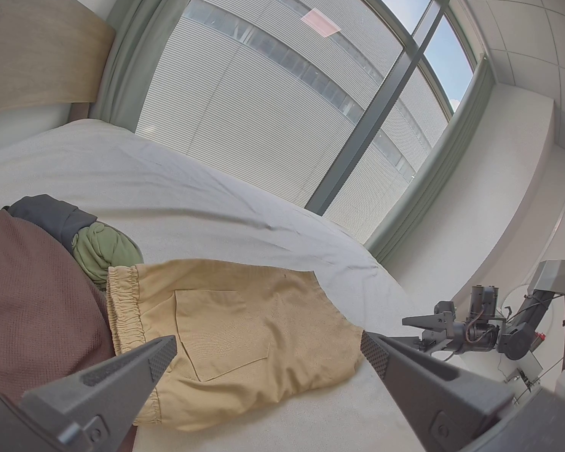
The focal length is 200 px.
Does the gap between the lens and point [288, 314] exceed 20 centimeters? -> Yes
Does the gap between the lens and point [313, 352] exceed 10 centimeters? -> Yes
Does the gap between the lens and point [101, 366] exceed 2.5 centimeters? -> Yes
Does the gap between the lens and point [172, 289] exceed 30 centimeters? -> No
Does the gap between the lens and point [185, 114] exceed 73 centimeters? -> Yes
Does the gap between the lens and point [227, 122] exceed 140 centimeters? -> No
